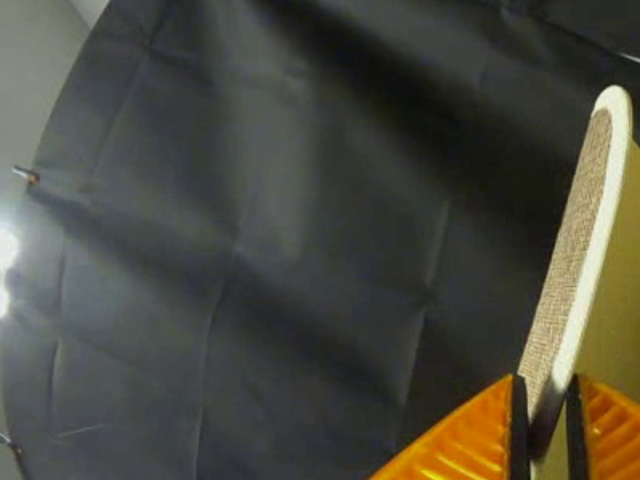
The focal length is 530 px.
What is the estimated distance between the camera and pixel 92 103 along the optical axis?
3.774 ft

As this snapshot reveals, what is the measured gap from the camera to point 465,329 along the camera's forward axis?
0.874 meters

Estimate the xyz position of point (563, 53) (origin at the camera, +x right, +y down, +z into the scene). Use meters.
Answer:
(0.447, -0.407, 0.859)

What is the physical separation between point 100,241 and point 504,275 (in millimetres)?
840

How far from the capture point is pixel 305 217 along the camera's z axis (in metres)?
0.982

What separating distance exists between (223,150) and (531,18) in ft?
2.273

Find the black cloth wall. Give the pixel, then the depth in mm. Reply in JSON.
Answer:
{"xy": [268, 233], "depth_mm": 1001}

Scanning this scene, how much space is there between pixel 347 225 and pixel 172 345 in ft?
1.519

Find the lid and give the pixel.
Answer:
(586, 241)

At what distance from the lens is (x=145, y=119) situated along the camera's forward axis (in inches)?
43.83

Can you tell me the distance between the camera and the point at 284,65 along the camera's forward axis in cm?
103.7

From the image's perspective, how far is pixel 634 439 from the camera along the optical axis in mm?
96

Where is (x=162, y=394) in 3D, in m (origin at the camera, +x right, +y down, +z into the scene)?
(-0.355, 0.363, 1.027)

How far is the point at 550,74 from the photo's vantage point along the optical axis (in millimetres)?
855

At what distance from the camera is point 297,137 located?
3.302 ft

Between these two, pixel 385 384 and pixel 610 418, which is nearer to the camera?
pixel 610 418

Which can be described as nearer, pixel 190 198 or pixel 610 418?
pixel 610 418

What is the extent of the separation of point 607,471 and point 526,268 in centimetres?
81.9
